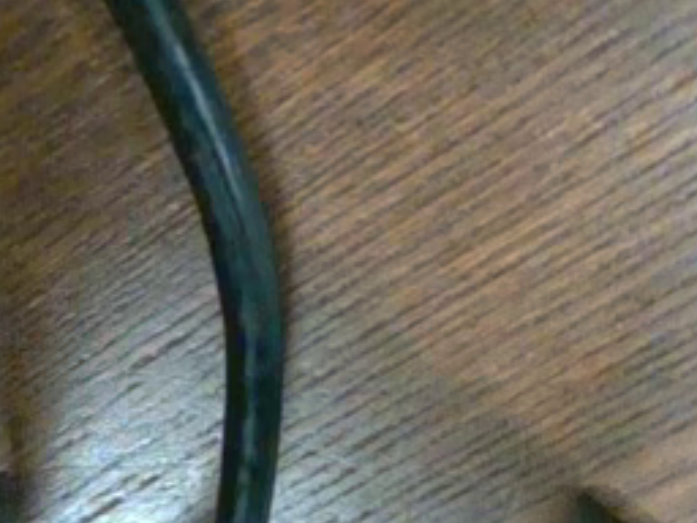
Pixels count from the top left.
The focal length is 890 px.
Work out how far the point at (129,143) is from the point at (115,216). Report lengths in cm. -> 0.8 cm
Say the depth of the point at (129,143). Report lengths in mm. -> 86 mm
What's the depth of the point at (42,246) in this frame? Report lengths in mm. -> 91 mm
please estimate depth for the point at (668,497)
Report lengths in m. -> 0.107 m
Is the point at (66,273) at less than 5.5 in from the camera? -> yes
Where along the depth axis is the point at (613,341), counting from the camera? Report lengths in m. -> 0.098 m
